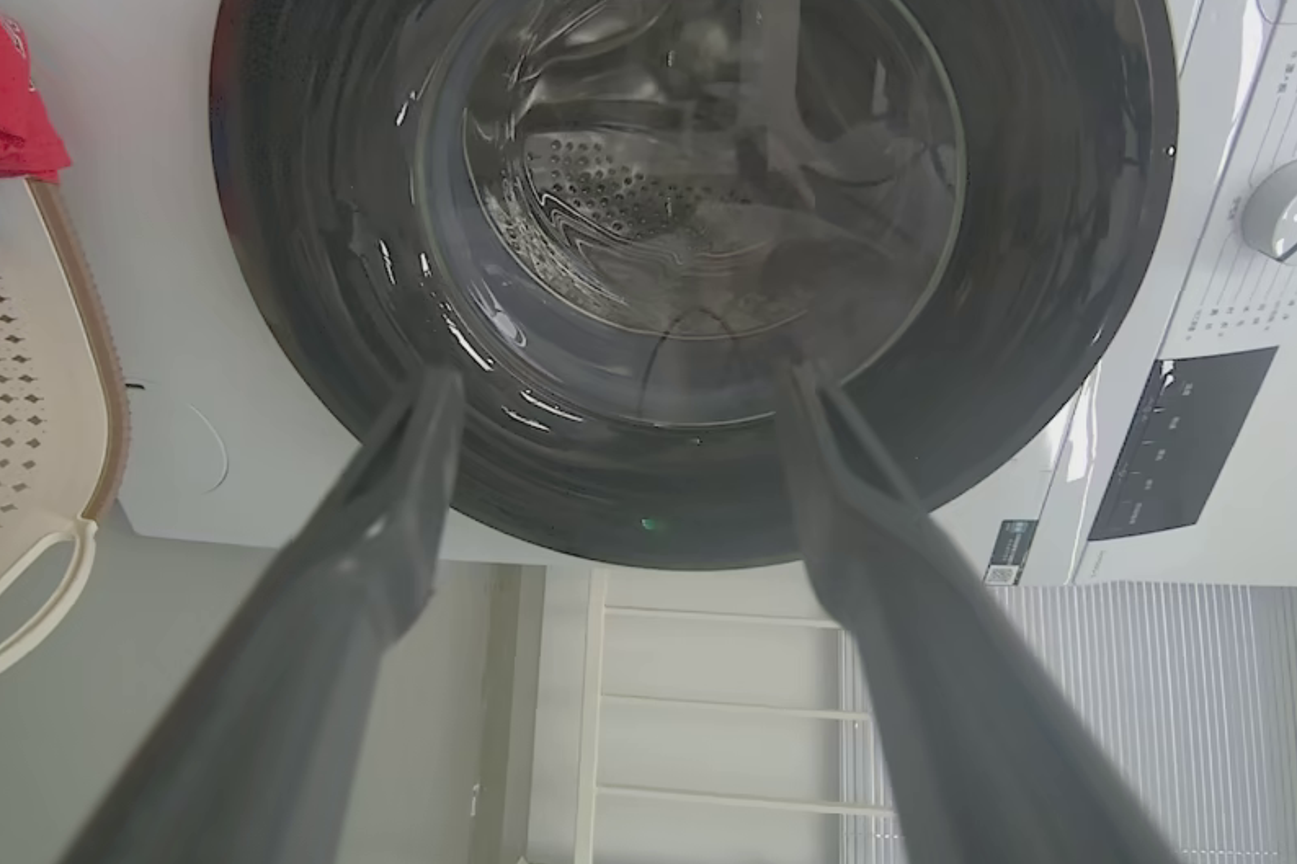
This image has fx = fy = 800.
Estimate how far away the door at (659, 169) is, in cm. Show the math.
Actual size ≈ 48.6 cm
Edges: (218, 169), (1172, 169)
Size in the image = 1172 − 218 = 954 px
Distance from the camera = focal length × actual size / size in the image = 800 × 48.6 / 954 = 40.8 cm
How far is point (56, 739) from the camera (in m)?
0.607
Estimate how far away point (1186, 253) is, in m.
0.446
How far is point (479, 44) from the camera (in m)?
0.439
